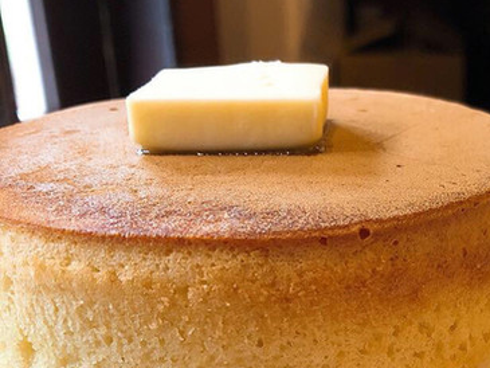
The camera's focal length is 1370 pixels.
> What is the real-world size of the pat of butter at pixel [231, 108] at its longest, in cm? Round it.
4 centimetres
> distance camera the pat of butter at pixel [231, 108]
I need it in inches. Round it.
11 inches
